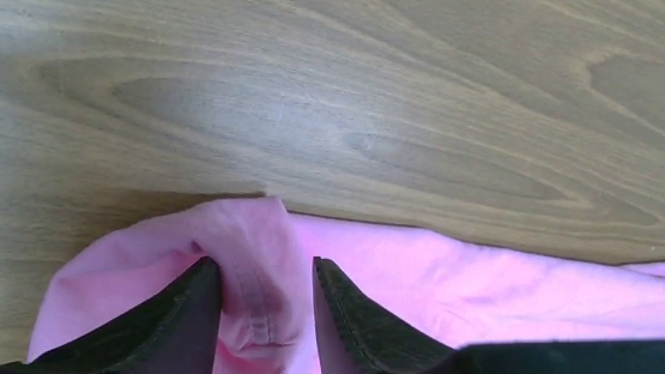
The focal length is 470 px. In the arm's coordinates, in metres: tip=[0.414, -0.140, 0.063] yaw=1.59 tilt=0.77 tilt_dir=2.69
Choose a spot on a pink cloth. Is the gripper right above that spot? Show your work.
Pink cloth: at (464, 293)
Going straight down, the gripper lands at: (254, 256)
Gap right in the image ≈ 0.126 m
Gap up in the image ≈ -0.044 m
Image right, in the arm's axes = (cos(yaw), sin(yaw)) = (cos(1.59), sin(1.59)) = (-0.019, 1.000)
Image up, in the arm's axes = (-sin(yaw), cos(yaw)) = (-1.000, -0.019)
Move = gap right · image right + gap up · image up = 0.126 · (-0.019, 1.000) + (-0.044) · (-1.000, -0.019) = (0.042, 0.127) m
New position = tip + move = (0.414, -0.140) + (0.042, 0.127) = (0.456, -0.013) m
Distance to move = √(0.042² + 0.127²) = 0.134 m
Lined up (within 0.02 m)? 0.134 ≥ 0.02, so no
